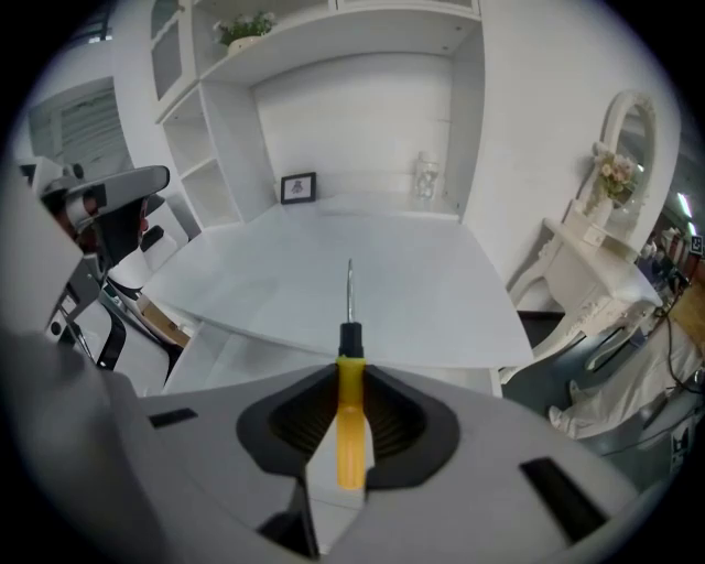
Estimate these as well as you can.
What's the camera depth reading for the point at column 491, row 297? 8.4 inches
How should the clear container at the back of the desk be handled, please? Gently, as it may be fragile
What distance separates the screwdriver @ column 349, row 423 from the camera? 3.8 inches
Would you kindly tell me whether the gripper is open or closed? Closed around an object
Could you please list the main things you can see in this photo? Screwdriver, desk, shelves, picture frame, glass jar, flowers, mirror, vanity table
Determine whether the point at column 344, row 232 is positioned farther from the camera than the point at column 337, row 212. no
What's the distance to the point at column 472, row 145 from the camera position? 10.7 inches
